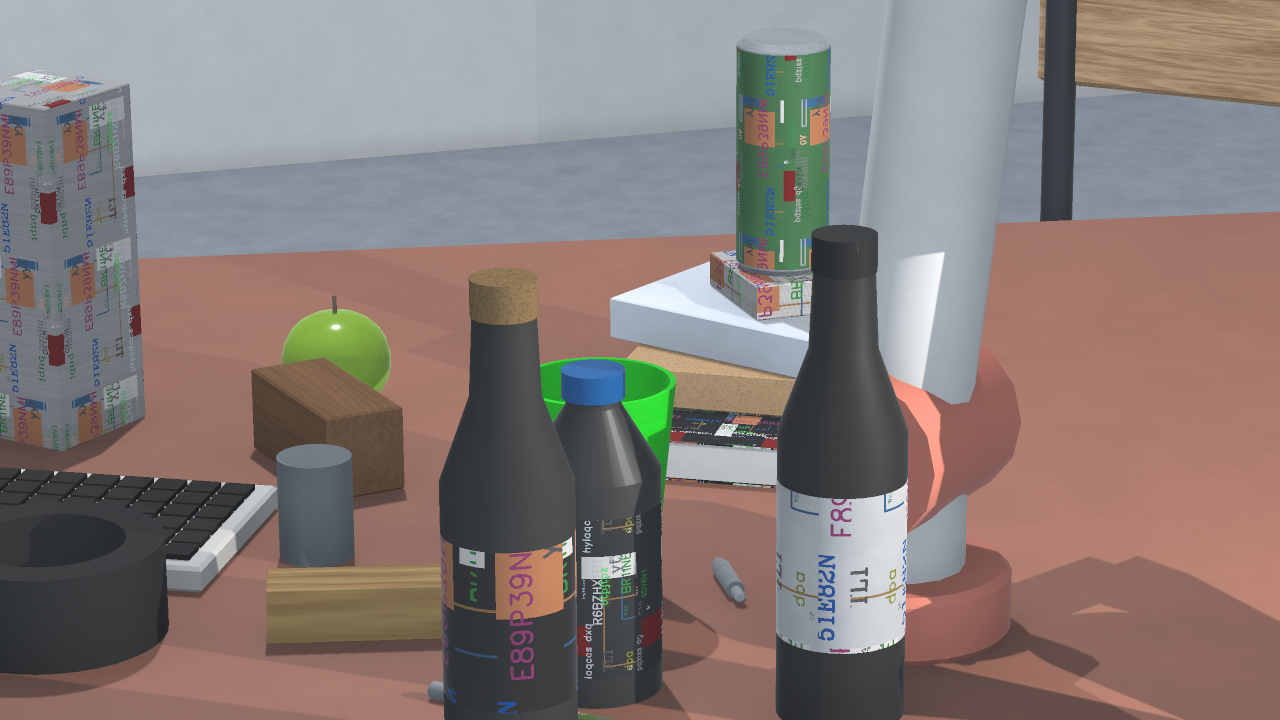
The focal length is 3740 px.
1. Judging true size rather than image size, which is larger, the can at <781, 148> or the cylinder at <315, 505>?
The can is the bigger object.
2. At what distance from the camera does the cylinder at <315, 505> appear, in cm?
Around 193 cm.
3. Okay, the bottle at <613, 538> versus the can at <781, 148>: which one's closer to the camera?
The bottle is nearer.
4. Find the distance between the cylinder at <315, 505> and the bottle at <613, 538>. (Unit: cm)
Estimated: 25 cm.
5. I'd like to know the width of the cylinder at <315, 505>. (Unit: cm)
About 4 cm across.
